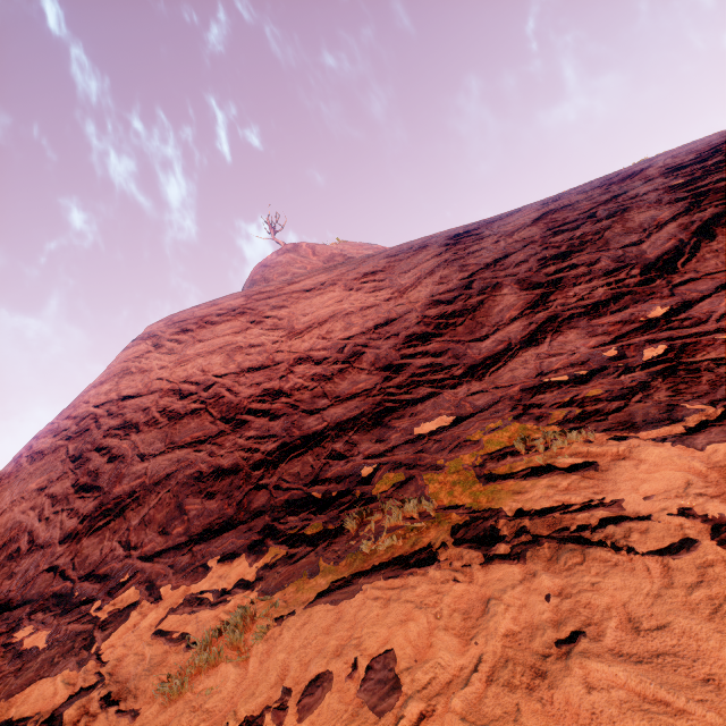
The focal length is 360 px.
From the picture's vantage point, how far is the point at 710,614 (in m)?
1.31

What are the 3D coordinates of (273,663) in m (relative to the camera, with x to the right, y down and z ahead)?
(-0.50, 1.68, 2.03)

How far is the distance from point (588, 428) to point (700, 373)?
1072 millimetres

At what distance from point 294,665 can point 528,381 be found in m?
3.60

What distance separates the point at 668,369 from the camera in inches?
131

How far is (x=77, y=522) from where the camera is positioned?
17.8 ft

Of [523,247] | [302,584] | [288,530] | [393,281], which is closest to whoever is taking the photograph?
[302,584]

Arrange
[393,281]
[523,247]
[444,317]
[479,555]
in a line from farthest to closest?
[393,281]
[523,247]
[444,317]
[479,555]

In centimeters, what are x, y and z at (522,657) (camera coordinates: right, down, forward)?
(64, 118, 146)

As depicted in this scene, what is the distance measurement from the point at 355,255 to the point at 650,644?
2696cm

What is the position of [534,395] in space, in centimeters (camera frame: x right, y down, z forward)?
(188, 35, 397)

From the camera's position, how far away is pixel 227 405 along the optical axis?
23.2 ft

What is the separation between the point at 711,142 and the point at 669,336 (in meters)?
8.55

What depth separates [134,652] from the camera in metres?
2.82

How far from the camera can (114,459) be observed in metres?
6.42

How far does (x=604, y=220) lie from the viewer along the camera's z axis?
729 cm

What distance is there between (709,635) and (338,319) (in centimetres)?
832

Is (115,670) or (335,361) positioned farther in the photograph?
(335,361)

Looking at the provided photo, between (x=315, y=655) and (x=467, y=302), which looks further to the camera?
(x=467, y=302)

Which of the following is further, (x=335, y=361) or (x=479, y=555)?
(x=335, y=361)

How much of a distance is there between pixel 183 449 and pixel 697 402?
6602 mm

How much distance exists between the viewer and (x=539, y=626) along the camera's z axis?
1560mm

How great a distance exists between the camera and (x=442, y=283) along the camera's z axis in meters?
8.41
